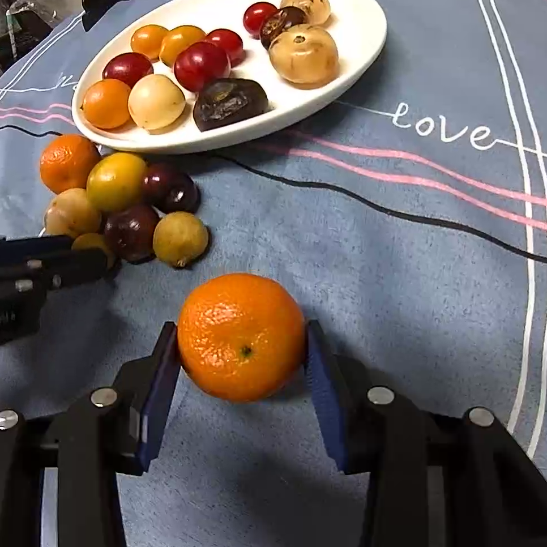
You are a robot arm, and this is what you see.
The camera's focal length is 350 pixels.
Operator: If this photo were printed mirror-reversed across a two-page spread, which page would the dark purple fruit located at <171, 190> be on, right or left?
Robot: Right
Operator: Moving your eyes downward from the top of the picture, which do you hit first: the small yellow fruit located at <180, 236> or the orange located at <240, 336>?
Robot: The small yellow fruit
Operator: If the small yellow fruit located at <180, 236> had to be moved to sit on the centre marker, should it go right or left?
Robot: Right
